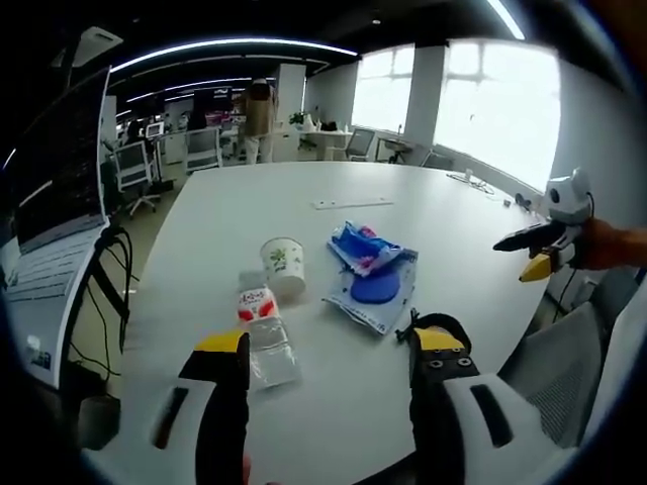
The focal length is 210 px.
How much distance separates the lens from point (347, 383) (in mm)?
210

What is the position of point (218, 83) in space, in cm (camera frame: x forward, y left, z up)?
(437.0, 328.2, 463.9)

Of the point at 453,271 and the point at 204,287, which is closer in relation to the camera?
the point at 204,287

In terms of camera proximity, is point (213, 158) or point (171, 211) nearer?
point (171, 211)

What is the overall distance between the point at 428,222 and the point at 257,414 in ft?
2.08

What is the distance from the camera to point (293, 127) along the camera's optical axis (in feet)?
10.77

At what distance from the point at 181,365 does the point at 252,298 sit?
140mm

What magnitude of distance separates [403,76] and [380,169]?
9.998 feet

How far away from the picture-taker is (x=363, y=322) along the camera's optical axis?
26.9 cm

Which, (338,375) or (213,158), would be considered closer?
(338,375)

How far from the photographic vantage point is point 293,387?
199mm

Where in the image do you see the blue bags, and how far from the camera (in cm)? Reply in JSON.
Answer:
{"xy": [371, 275], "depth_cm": 36.3}

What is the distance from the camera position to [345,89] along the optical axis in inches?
165.91

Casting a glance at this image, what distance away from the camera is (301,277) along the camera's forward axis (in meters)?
0.30

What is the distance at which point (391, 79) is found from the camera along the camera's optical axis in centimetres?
296.5

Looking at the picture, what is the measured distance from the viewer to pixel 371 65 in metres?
3.27

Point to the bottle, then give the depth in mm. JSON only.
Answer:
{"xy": [265, 338], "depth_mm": 207}

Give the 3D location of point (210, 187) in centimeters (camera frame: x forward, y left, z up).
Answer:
(69.7, 44.9, 20.0)

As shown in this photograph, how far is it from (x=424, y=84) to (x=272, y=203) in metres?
3.21
